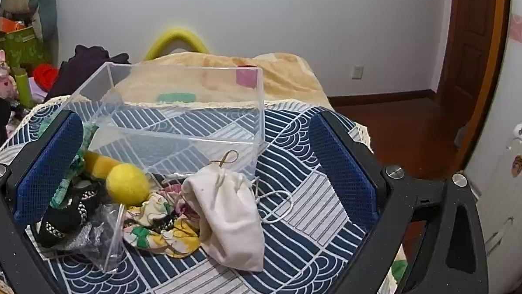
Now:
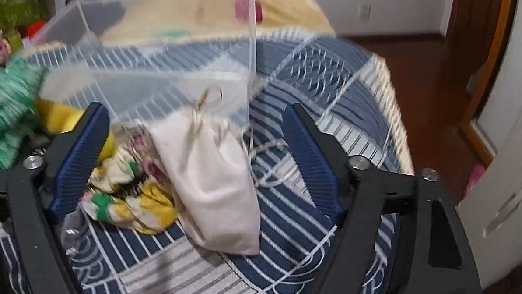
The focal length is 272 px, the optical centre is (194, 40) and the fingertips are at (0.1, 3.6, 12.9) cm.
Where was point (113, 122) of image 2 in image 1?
[145, 172]
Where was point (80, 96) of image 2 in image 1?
[111, 148]
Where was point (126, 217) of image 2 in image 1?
[161, 244]
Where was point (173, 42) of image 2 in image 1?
[188, 107]
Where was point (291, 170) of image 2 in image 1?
[286, 211]
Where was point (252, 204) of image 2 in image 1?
[259, 233]
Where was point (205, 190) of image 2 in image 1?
[228, 221]
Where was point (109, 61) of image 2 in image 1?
[135, 121]
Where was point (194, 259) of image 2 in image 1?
[213, 275]
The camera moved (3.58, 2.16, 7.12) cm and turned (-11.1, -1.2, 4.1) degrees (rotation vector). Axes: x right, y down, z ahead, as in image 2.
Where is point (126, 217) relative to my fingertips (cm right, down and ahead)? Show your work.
In image 1: (161, 244)
Lens distortion: too large to triangulate
Estimated depth ≈ 16.6 cm
Right of the camera ≈ -5.1 cm
Down from the camera ≈ 13.1 cm
Offset = (right, down, depth) − fingertips = (-5.1, 13.1, 16.6) − (0.1, 3.6, 12.9) = (-5.2, 9.5, 3.7) cm
Is that point where the fingertips would close? no
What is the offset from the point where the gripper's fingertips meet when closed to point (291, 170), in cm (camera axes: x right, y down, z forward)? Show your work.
In image 1: (286, 211)
Lens distortion: too large to triangulate
Estimated depth ≈ 19.5 cm
Right of the camera ≈ 8.0 cm
Down from the camera ≈ 10.7 cm
Offset = (right, down, depth) − fingertips = (8.0, 10.7, 19.5) − (0.1, 3.6, 12.9) = (7.9, 7.1, 6.6) cm
Is that point where the fingertips would close? no
